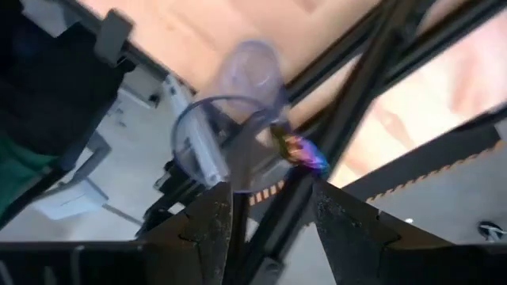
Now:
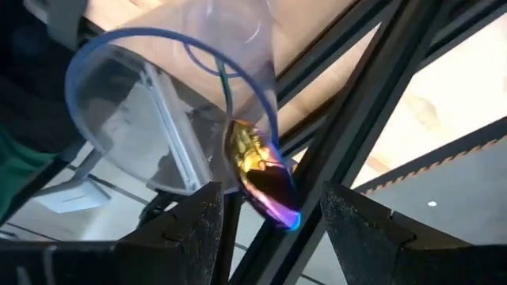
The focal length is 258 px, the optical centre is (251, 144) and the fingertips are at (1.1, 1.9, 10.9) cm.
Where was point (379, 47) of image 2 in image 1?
[355, 75]
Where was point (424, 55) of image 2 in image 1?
[383, 83]
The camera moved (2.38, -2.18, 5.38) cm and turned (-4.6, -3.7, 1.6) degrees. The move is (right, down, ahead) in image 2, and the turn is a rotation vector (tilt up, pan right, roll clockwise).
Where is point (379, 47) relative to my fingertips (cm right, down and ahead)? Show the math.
In image 1: (355, 75)
Lens distortion: small
With the camera's turn undone = (355, 75) rotated by (4.6, 3.7, -1.6) degrees = (376, 47)
Disparity in x = 376 − 379 = -3 px, too small to triangulate
Estimated depth ≈ 12.8 cm
Right of the camera = (x − centre x) × depth / focal length = (379 − 251) × 12.8 / 258 = 6.4 cm
Down from the camera = (y − centre y) × depth / focal length = (47 − 144) × 12.8 / 258 = -4.8 cm
Offset = (right, down, depth) − fingertips = (6.4, -4.8, 12.8) − (1.1, 1.9, 10.9) = (5.3, -6.7, 1.9) cm
Would the fingertips close on that exact spot? no
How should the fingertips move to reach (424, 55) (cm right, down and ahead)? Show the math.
In image 1: (383, 83)
Lens distortion: small
With the camera's turn undone = (383, 83) rotated by (4.6, 3.7, -1.6) degrees = (406, 54)
Disparity in x = 406 − 424 = -18 px
Pixels from centre = 406 − 251 = 155 px
Depth = (focal length × move right − pixels from centre × move ahead) / disparity = (258 × 2.38 − 155 × 5.38) / (-18) = (614.04 − 833.9) / (-18) = -219.86 / (-18) = 12.2 cm
Right of the camera ≈ 8.3 cm
Down from the camera ≈ -4.3 cm
Offset = (right, down, depth) − fingertips = (8.3, -4.3, 12.2) − (1.1, 1.9, 10.9) = (7.2, -6.2, 1.3) cm
Would the fingertips close on that exact spot? no
